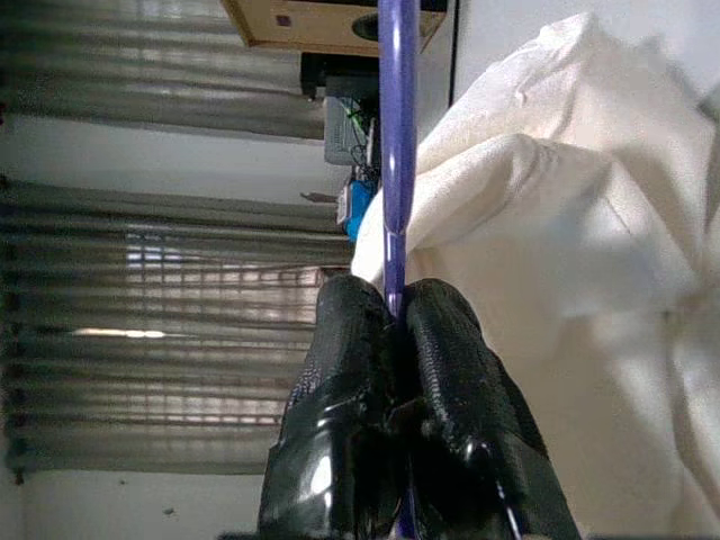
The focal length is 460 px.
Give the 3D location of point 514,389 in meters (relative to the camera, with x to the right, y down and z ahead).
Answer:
(0.022, 0.017, 0.065)

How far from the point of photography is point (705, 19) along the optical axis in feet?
0.728

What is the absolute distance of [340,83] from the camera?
1.073 meters

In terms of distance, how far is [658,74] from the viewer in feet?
0.792

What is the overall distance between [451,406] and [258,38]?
0.973 meters

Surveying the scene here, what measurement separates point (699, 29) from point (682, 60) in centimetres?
1.4

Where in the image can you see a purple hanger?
(396,134)

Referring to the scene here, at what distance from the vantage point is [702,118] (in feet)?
0.689

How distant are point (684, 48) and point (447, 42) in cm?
52.8

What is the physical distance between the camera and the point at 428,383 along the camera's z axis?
66 millimetres

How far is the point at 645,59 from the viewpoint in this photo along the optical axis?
255mm

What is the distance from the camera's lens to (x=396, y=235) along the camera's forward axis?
0.081 meters

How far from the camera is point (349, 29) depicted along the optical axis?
81.7 cm

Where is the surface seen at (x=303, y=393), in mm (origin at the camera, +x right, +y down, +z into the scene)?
(-8, 18, 66)
